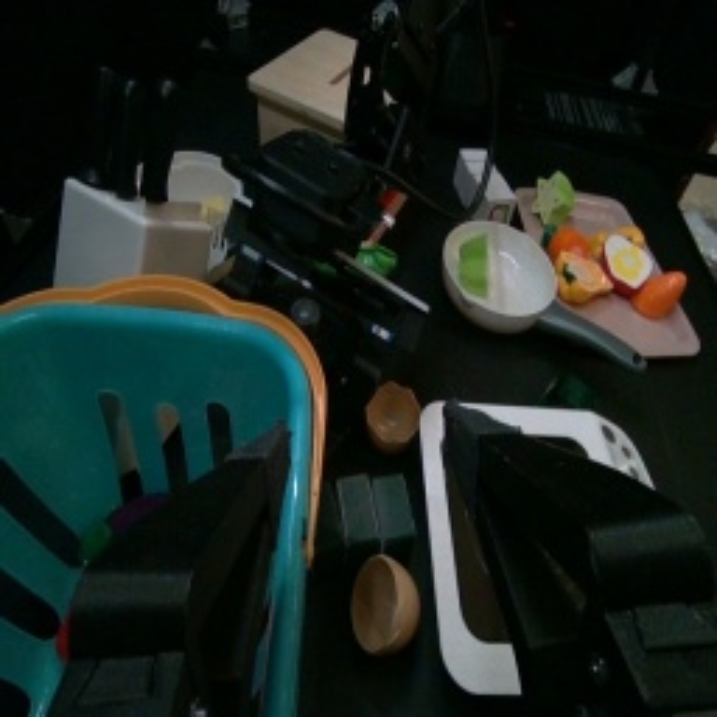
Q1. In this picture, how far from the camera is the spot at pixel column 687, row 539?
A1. 7.2 centimetres.

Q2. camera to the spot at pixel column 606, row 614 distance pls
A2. 7.0 centimetres.

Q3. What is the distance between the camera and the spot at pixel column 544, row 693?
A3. 9.7 centimetres.

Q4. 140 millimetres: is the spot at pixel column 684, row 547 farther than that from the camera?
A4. No.

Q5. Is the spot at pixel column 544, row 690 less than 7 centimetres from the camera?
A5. No.

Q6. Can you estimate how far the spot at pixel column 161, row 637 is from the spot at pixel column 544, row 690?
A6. 8.1 centimetres.

